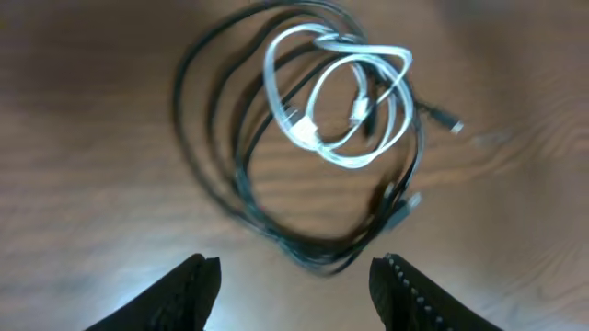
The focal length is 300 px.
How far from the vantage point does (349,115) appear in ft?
0.845

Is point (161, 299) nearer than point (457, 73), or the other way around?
point (161, 299)

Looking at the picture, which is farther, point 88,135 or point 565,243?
point 565,243

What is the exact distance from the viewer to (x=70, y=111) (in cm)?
16.3

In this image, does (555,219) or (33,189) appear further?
(555,219)

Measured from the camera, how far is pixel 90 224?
169mm

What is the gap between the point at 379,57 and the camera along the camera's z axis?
0.256m

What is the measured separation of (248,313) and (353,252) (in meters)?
0.101

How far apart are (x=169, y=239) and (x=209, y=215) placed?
28 millimetres

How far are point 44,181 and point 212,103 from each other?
0.336 ft

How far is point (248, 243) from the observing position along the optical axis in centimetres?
21.5

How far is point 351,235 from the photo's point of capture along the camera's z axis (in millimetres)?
260

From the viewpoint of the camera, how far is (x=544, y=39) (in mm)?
426

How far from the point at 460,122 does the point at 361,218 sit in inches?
6.75

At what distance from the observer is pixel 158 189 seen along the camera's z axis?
18.6 cm

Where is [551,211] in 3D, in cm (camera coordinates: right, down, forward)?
(38.5, 7.0, 44.6)

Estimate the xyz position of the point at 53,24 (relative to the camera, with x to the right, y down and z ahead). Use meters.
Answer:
(-0.131, -0.076, 0.159)
